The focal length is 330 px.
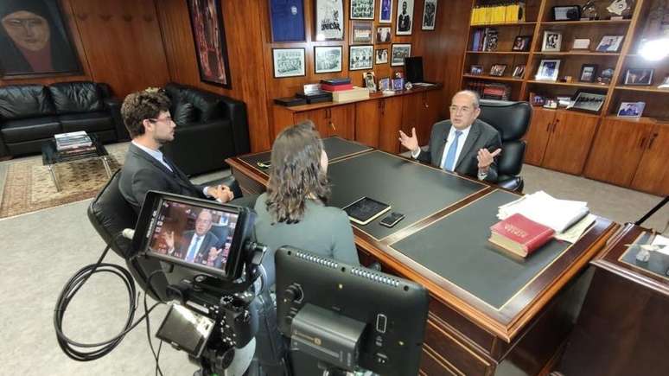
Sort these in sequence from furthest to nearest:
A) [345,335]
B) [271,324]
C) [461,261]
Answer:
1. [461,261]
2. [271,324]
3. [345,335]

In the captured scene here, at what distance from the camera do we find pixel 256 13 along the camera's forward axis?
10.9 feet

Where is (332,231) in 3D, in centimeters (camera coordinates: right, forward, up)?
(-1, 113, -15)

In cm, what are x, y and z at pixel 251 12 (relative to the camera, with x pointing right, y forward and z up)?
(-85, 333, 178)

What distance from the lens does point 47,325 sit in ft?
6.25

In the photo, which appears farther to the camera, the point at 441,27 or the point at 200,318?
the point at 441,27

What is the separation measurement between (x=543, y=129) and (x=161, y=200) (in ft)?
14.4

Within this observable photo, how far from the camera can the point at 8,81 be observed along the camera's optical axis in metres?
4.80

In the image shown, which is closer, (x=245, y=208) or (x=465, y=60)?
(x=245, y=208)

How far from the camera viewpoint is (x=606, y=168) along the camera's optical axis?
3.63 metres

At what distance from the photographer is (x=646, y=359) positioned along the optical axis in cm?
115

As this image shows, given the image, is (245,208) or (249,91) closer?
(245,208)

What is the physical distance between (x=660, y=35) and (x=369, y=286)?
173 inches

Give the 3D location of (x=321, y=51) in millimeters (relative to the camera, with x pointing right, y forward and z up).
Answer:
(-160, 3922, 1631)

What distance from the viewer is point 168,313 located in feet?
2.68

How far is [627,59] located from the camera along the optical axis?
343cm

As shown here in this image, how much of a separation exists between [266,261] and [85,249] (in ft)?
7.80

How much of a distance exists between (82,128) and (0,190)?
1.42 m

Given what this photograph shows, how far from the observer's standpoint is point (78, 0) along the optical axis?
496cm

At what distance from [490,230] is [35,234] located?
11.5ft

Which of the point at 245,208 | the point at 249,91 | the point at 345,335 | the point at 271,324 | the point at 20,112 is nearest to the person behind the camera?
the point at 345,335

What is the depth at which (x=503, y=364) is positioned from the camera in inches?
42.5

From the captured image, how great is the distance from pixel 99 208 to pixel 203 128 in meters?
2.48
